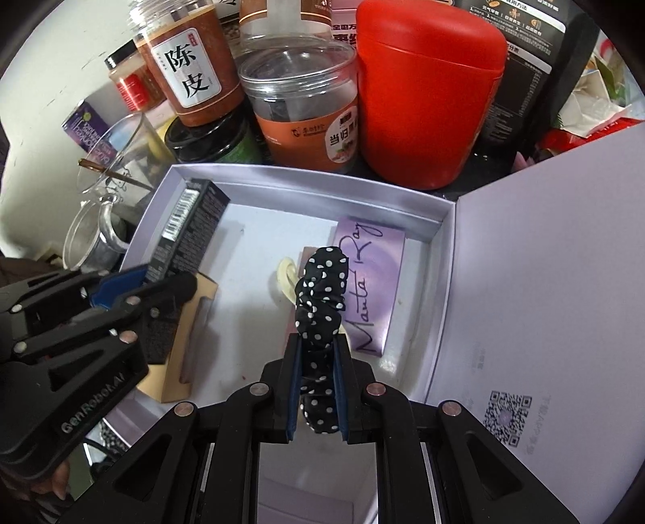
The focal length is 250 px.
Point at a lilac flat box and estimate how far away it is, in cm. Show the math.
Position in the image: (373, 274)
Edges: (351, 343), (372, 223)
Apparent size = √((372 − 351)² + (343 − 223)²) = 122 px
Physical size ≈ 8.3 cm
Distance from the camera = focal length × physical size ÷ apparent size = 250 × 8.3 ÷ 122 = 17.0 cm
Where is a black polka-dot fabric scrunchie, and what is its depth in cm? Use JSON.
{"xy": [321, 290], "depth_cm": 11.4}
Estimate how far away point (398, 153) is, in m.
0.163
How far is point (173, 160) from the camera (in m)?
0.177
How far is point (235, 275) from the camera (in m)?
0.192
